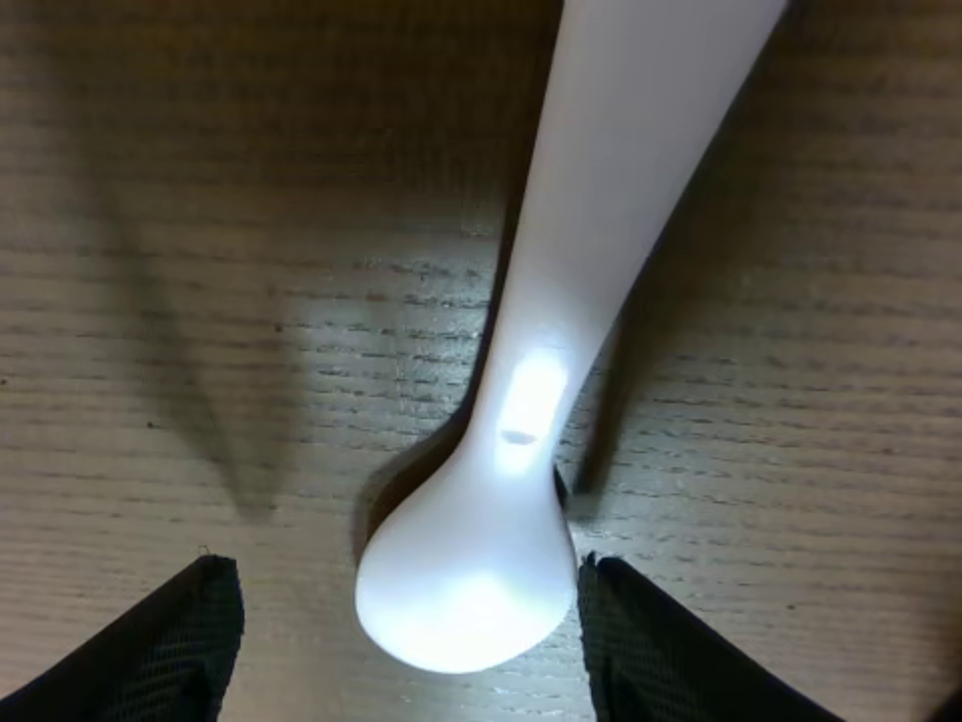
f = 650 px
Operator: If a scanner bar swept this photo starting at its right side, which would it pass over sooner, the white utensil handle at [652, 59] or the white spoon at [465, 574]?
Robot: The white utensil handle
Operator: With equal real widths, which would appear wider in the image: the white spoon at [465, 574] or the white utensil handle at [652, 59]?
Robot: The white utensil handle
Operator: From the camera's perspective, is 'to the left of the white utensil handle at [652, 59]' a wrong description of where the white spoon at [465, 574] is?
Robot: No
